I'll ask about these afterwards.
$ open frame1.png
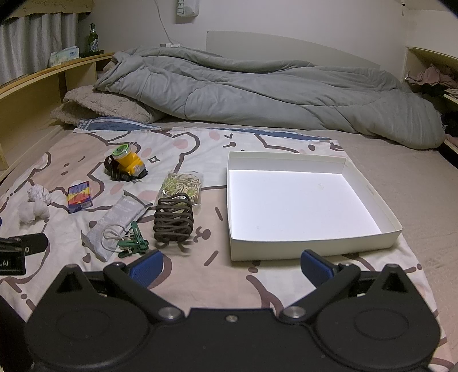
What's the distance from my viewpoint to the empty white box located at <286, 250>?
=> approximately 30 centimetres
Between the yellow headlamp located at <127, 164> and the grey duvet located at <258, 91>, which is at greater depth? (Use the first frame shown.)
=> the grey duvet
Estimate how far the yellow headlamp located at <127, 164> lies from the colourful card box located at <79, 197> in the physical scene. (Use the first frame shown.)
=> approximately 14 centimetres
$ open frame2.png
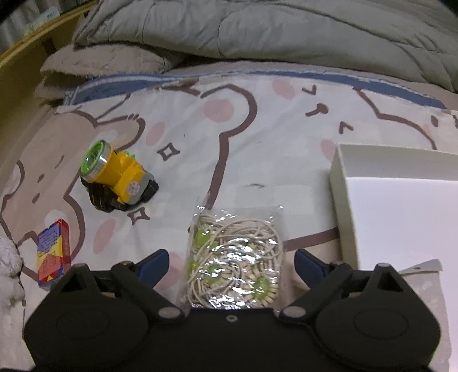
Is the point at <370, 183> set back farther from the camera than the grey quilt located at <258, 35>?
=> no
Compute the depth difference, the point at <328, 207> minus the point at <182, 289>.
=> approximately 3 centimetres
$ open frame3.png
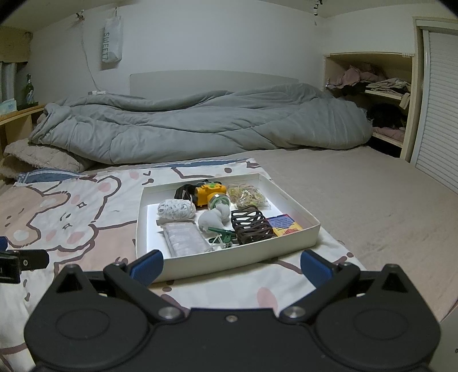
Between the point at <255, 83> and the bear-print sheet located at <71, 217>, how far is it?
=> approximately 131 centimetres
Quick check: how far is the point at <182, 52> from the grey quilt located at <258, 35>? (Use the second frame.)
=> approximately 21 centimetres
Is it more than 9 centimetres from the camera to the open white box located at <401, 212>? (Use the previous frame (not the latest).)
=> yes
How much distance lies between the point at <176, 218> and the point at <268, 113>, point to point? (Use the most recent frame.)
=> approximately 76 centimetres
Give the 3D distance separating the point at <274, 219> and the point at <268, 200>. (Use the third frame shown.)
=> approximately 12 centimetres
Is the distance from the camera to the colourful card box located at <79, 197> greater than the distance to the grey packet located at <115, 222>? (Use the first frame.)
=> yes
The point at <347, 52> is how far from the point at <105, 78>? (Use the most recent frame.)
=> approximately 162 centimetres
